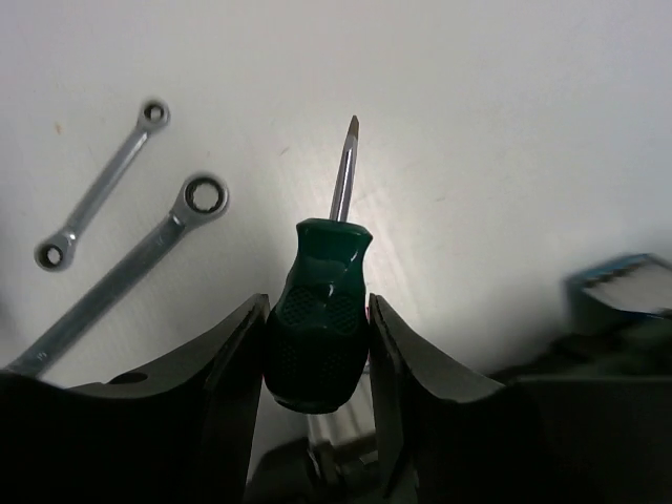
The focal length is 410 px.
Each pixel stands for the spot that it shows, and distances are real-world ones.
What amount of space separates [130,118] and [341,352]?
0.247m

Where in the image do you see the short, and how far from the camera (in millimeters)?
[100,189], 279 millimeters

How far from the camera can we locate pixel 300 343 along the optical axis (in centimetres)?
12.1

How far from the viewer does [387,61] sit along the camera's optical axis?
0.298m

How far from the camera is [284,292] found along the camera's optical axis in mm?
132

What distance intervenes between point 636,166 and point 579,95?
0.074 meters

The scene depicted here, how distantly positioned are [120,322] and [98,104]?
151 mm

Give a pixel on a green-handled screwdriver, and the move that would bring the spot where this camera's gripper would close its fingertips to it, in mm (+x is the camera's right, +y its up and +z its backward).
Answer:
(317, 327), offset (1, -4, 28)

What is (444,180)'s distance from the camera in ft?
1.002

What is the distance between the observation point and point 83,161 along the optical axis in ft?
0.915

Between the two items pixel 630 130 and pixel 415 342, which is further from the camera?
pixel 630 130

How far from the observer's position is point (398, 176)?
11.88 inches

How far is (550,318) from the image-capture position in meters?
0.318

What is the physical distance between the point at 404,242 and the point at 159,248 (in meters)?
0.173

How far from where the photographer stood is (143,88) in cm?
28.1

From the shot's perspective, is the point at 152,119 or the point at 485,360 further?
the point at 485,360

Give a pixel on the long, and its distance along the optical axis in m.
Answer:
[138,268], 0.280 m

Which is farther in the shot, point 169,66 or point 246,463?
point 169,66

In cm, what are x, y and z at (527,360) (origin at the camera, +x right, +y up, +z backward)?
(14.9, -8.0, -31.7)

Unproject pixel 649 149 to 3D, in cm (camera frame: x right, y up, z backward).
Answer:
(24.8, 8.6, -32.2)
